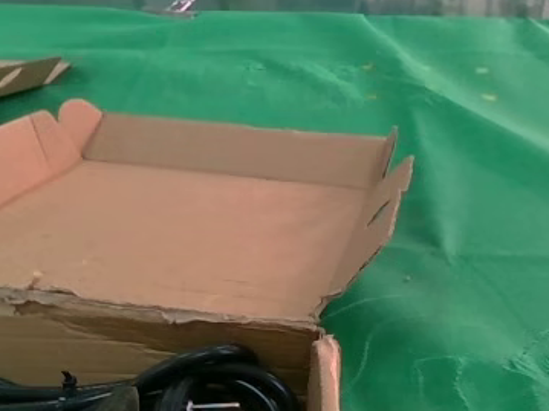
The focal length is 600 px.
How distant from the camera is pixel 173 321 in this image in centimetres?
28.1

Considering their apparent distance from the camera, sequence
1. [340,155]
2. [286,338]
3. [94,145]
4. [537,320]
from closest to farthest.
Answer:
[286,338], [537,320], [340,155], [94,145]

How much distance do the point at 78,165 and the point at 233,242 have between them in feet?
0.568

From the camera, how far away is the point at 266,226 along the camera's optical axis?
14.20 inches

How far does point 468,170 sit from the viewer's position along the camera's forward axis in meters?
0.418

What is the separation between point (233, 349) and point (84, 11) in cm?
60.7

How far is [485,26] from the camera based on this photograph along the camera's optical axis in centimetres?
63.4

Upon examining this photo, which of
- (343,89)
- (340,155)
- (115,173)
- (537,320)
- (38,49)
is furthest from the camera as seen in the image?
(38,49)

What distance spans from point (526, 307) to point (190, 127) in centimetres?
27.2

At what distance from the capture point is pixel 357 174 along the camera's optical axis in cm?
40.0

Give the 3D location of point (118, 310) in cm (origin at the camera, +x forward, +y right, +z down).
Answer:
(28.9, -7.2, 4.8)

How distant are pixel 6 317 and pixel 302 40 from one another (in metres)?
0.431

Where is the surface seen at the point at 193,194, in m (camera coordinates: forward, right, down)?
(0.404, -0.053, -0.008)

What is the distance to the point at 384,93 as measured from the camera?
1.703ft

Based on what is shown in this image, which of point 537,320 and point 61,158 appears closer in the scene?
point 537,320

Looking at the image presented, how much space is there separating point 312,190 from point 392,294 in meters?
0.100

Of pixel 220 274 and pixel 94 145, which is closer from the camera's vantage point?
pixel 220 274

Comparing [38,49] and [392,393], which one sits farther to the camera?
[38,49]

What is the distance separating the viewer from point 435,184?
0.407 m

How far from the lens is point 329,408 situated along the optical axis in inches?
9.33

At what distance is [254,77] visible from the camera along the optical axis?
56.4 cm

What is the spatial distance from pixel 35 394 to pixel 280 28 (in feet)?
1.639

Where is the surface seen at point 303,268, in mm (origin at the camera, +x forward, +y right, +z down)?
(319, 16, 33)
